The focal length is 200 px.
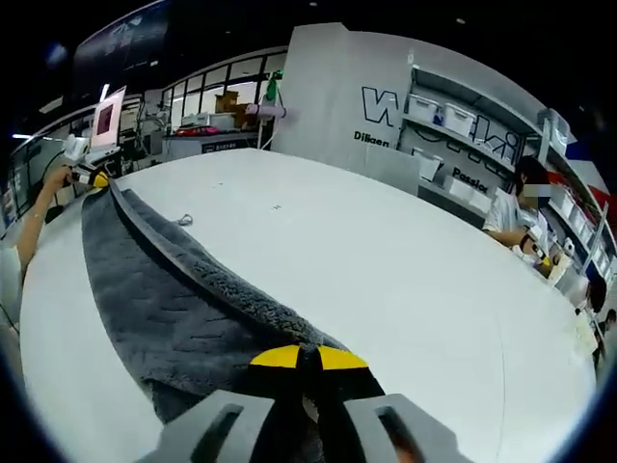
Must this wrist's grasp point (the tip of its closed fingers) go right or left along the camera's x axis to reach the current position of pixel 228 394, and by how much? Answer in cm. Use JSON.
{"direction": "left", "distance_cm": 4.1}

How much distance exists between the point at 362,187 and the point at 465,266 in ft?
1.497

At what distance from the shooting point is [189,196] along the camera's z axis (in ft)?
1.369

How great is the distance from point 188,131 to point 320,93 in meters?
1.765

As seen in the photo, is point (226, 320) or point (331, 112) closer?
point (226, 320)

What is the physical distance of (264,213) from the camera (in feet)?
1.297

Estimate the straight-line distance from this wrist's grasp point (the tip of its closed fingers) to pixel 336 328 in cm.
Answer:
8.5

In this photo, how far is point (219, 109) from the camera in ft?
7.078

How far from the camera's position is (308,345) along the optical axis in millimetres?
111

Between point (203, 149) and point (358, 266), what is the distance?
2.298 metres

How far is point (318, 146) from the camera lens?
2534mm

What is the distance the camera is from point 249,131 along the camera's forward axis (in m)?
2.296

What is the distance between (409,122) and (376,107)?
466 mm

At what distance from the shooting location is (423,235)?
451mm

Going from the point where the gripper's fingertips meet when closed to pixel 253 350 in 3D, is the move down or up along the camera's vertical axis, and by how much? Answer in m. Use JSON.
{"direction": "down", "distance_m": 0.027}

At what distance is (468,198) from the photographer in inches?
62.67

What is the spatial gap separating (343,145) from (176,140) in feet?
7.220

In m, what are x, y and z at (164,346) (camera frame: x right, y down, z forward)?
(-0.124, 0.086, 0.126)

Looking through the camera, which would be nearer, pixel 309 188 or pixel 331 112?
pixel 309 188

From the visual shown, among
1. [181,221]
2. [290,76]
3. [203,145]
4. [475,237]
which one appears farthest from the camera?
[290,76]

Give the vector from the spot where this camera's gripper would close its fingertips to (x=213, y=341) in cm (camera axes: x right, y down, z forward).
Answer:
(-9.0, 2.3, 1.3)

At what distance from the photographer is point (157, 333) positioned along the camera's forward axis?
0.438 ft

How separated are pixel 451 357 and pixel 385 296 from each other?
12.8cm

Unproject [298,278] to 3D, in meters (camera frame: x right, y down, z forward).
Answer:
(-0.014, 0.041, 0.260)

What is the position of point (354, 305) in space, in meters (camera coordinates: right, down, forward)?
(0.054, 0.071, 0.236)

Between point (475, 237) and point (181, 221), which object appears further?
point (475, 237)

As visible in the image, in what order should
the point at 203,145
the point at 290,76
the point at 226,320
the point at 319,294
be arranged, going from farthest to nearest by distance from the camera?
the point at 290,76, the point at 203,145, the point at 319,294, the point at 226,320
